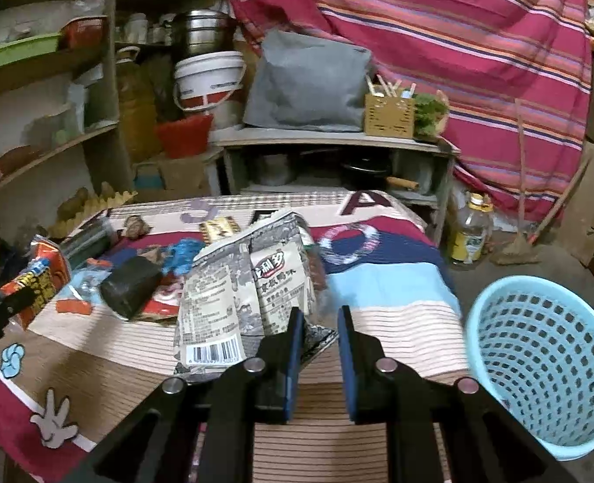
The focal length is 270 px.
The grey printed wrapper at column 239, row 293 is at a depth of 15.2 centimetres.
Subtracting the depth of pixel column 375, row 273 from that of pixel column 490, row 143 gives 66.5 centimetres.
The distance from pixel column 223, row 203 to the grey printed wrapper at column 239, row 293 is 38.0 centimetres.
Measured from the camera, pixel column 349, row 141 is 72.7 centimetres away.
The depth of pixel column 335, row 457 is 14.4 centimetres.
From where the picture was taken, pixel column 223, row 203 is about 50.2 centimetres away.
